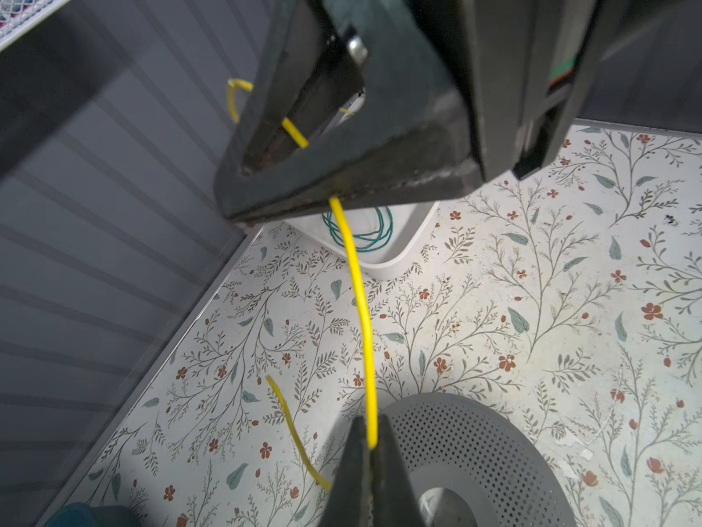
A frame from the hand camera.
what depth is pixel [619, 161] at Answer: 391 mm
Pixel [619, 161] and pixel [690, 449]: distance? Answer: 332 mm
How far does the camera sit from pixel [409, 426]? Answer: 280 mm
